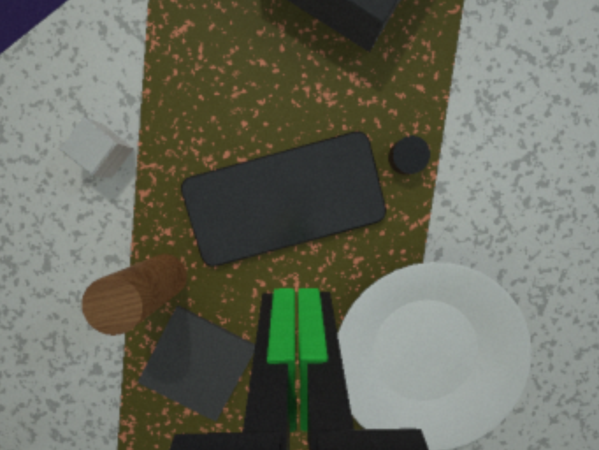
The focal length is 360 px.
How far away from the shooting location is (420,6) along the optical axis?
0.277 metres

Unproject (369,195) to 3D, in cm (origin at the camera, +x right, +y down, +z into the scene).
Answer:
(5.5, -2.1, 27.7)

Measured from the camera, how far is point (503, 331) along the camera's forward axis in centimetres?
27.9

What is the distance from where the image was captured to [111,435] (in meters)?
0.301

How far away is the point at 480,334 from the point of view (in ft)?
0.943

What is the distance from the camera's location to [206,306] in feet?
0.955

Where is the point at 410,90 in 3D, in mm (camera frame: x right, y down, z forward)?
(85, -101, 281)

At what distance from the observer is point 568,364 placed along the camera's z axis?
0.976ft

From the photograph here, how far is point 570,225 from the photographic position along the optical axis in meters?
0.290

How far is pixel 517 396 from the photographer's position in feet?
0.905
